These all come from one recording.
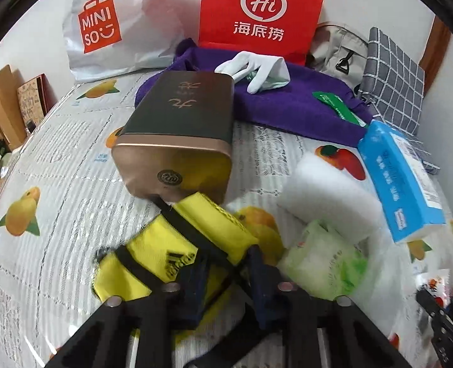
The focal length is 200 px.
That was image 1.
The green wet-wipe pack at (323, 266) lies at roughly 11.3 centimetres from the camera.
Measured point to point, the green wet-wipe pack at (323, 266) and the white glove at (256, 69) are 28.1 centimetres apart.
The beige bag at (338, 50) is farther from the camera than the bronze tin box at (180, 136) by 19.3 centimetres.
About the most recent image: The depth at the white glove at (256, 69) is 26.5 centimetres.
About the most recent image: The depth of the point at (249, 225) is 15.2 centimetres.
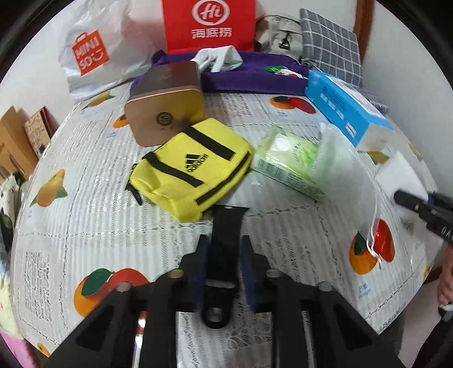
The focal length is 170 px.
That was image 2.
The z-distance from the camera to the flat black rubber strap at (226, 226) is 13.1 centimetres.
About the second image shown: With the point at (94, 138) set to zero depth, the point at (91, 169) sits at -3.1 centimetres.
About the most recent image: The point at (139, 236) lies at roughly 12.6 centimetres from the camera.
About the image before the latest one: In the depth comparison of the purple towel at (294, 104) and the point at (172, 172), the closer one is the point at (172, 172).
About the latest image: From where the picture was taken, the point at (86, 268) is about 10.7 centimetres away.
